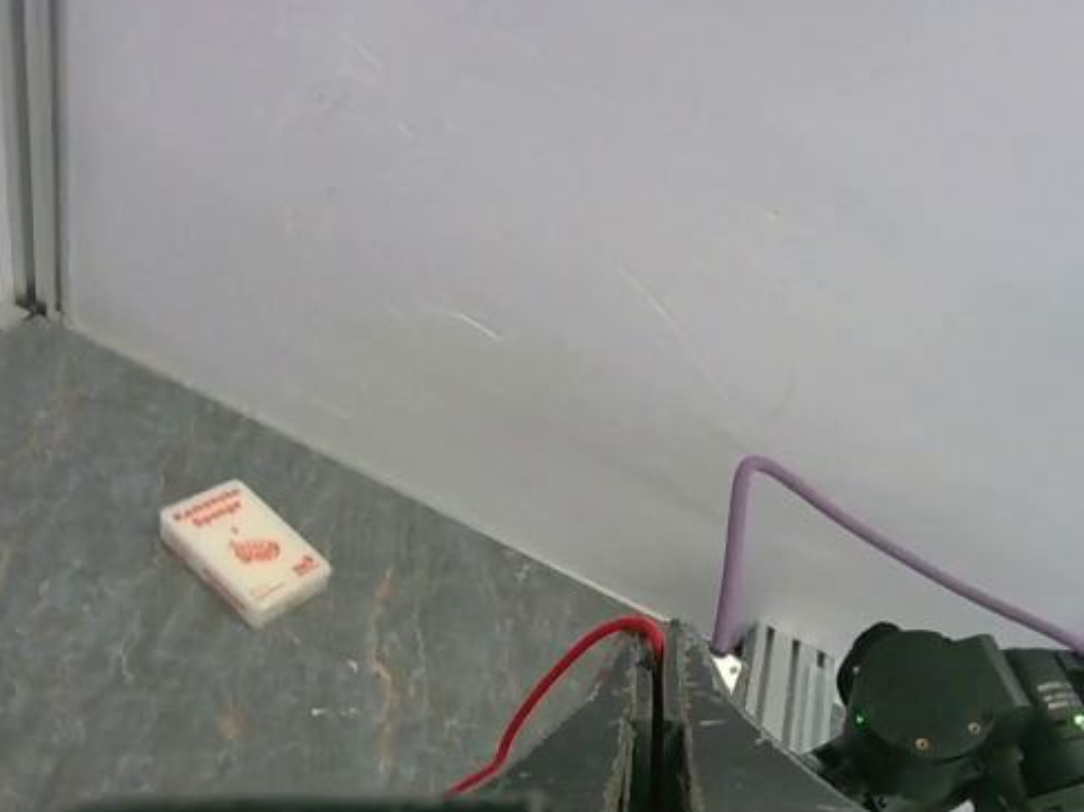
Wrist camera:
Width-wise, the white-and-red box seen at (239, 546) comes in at 3 in.
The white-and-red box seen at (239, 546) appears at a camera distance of 25 in.
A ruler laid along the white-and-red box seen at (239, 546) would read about 5 in.
